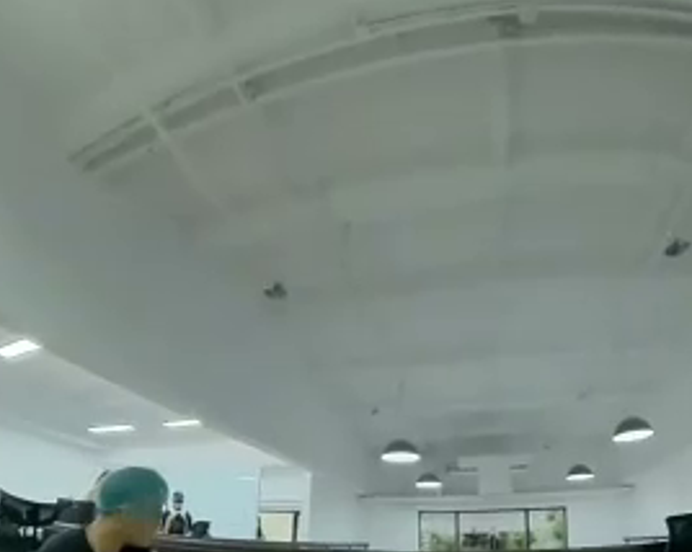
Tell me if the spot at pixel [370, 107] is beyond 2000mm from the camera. Yes
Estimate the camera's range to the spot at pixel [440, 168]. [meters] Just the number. 3.07
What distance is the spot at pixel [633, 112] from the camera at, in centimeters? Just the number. 249
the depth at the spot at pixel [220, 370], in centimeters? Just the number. 385
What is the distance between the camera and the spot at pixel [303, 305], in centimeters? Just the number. 422
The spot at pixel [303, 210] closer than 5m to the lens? Yes
